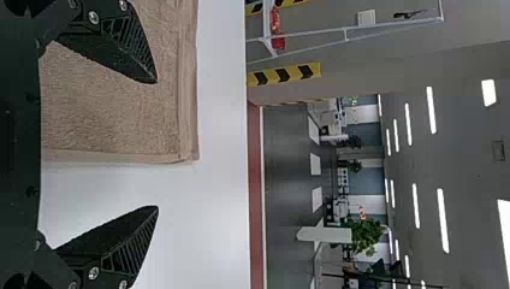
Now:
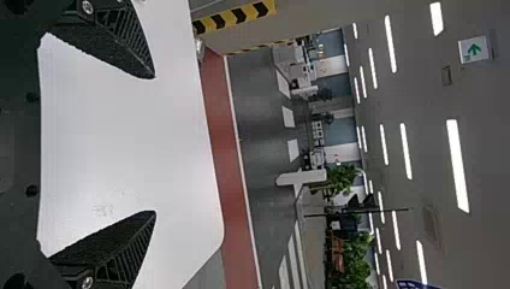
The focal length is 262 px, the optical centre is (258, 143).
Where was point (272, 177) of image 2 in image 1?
[292, 229]
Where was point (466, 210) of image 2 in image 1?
out of view
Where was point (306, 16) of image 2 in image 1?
[350, 81]
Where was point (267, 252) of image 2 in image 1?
out of view
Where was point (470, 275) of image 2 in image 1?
out of view
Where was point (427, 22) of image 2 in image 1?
[478, 93]
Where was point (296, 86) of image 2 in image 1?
[326, 132]
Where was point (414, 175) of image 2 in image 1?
[451, 248]
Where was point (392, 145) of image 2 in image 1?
[426, 208]
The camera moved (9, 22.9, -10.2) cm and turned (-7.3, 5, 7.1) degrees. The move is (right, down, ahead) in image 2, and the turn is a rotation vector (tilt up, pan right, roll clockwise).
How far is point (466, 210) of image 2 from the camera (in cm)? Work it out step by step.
Same point in image 1: out of view, so can't triangulate
Estimated depth ≈ 345.5 cm
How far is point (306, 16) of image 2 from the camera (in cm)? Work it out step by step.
Same point in image 1: (350, 81)
Lens distortion: small
Corrected for the turn = (350, 81) rotated by (7.3, -5, -7.1) degrees = (318, 37)
Disparity in y = 37 − 16 = 21 px
Pixels from centre = 37 − 143 = -106 px
Depth = (focal length × move down − pixels from centre × move ahead) / disparity = (262 × 22.9 − (-106) × (-10.2)) / 21 = (5999.8 − 1081.2) / 21 = 4918.6 / 21 = 234.2 cm
